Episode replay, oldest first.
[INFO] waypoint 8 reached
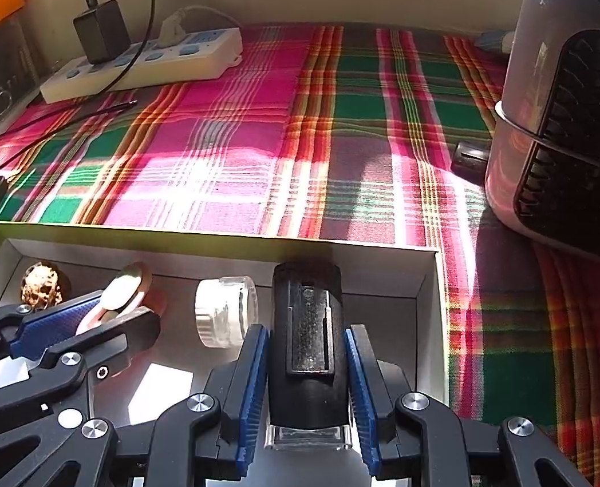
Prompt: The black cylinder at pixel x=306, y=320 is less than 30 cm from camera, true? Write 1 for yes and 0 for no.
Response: 1

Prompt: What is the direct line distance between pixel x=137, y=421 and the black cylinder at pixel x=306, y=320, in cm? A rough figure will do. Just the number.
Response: 8

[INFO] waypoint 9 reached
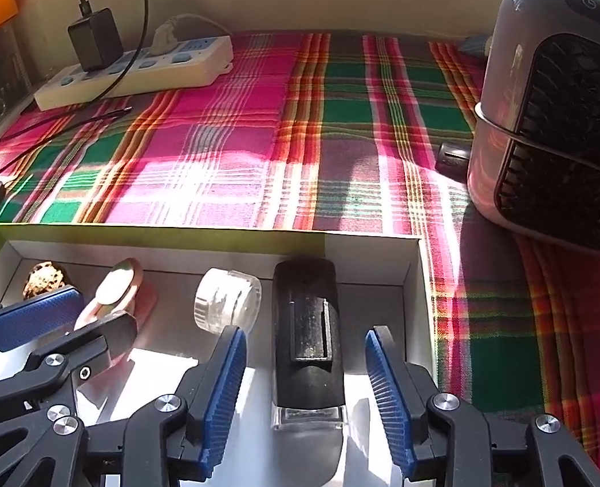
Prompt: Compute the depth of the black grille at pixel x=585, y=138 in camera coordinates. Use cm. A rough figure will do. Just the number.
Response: 11

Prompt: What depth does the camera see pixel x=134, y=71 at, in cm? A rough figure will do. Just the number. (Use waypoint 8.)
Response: 29

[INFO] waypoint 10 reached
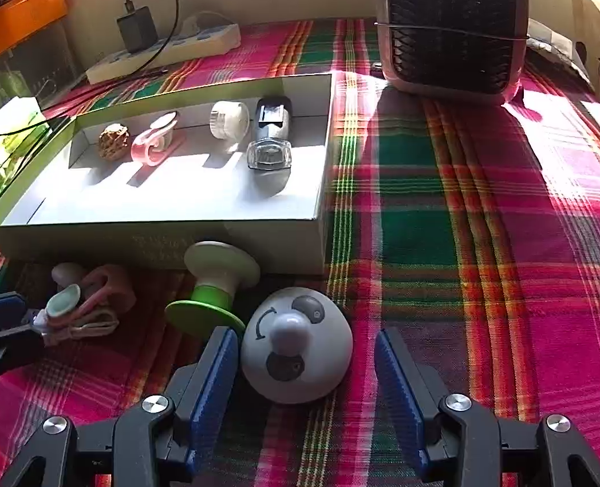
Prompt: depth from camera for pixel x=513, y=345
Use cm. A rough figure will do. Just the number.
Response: 12

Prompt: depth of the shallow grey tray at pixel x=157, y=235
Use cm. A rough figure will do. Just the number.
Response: 15

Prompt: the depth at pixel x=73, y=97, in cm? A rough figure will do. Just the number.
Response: 44

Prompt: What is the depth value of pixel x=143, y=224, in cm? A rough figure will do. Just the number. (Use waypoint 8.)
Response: 18

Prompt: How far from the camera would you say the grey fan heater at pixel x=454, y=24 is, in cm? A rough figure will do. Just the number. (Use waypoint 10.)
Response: 20

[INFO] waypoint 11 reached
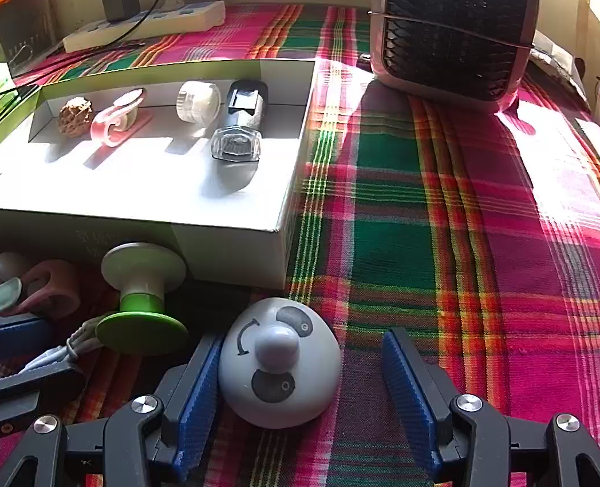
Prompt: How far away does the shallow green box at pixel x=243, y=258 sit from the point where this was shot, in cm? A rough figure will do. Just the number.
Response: 13

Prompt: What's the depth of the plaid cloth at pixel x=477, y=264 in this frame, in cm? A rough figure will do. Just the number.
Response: 15

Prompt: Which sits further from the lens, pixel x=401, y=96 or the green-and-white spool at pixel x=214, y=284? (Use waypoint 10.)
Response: pixel x=401, y=96

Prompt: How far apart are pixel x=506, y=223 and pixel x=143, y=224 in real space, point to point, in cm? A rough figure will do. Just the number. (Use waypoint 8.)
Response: 19

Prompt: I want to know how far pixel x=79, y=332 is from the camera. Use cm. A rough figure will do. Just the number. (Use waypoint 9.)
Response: 11

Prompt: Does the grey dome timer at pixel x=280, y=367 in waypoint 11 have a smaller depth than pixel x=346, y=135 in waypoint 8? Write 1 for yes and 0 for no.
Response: 1

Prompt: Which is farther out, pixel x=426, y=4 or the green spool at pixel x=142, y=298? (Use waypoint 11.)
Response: pixel x=426, y=4

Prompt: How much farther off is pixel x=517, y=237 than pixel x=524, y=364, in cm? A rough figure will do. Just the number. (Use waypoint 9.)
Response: 4

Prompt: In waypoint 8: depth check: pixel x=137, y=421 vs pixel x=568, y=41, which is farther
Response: pixel x=137, y=421

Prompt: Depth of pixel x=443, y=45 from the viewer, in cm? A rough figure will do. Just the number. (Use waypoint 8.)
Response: 31

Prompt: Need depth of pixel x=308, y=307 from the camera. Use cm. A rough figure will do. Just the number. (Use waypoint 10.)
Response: 13

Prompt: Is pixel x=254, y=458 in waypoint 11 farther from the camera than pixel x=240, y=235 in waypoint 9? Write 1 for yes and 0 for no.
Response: 0

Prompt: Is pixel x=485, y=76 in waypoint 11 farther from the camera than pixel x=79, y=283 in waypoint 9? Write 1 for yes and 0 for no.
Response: 1

